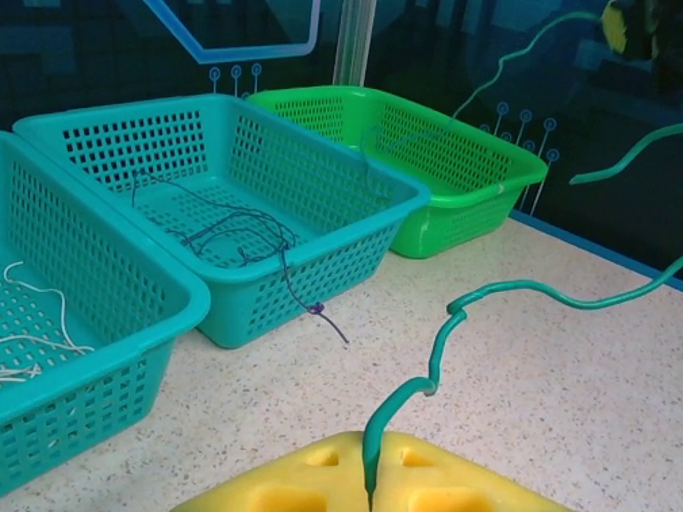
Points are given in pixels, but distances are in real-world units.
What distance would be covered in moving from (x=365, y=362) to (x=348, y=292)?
4.04 inches

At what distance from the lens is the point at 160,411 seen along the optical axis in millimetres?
381

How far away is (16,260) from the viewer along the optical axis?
0.50 m

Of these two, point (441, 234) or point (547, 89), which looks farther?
point (547, 89)

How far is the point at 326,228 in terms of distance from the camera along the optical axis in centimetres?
60.0

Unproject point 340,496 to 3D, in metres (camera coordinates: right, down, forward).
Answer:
(0.000, 0.032, 0.069)

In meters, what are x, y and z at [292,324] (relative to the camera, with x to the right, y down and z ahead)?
(-0.044, 0.063, 0.482)

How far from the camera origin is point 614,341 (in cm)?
52.3

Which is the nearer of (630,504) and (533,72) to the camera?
(630,504)

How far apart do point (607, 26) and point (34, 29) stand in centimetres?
55.4

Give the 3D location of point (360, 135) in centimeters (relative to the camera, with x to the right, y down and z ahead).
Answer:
(3.2, -19.8, 87.3)

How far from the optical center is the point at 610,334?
534mm

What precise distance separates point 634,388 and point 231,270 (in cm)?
37.7

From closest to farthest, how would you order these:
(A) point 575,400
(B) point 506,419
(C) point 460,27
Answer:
(B) point 506,419
(A) point 575,400
(C) point 460,27

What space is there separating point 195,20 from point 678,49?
1.715 ft

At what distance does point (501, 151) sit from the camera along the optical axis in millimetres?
712

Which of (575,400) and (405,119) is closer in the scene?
(575,400)

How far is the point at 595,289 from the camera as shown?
0.60m

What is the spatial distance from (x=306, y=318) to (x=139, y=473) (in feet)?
0.66

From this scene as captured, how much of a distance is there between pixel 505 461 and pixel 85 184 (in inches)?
15.45

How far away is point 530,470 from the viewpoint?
1.229 ft

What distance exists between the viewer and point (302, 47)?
0.81 metres

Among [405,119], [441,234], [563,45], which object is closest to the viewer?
[441,234]
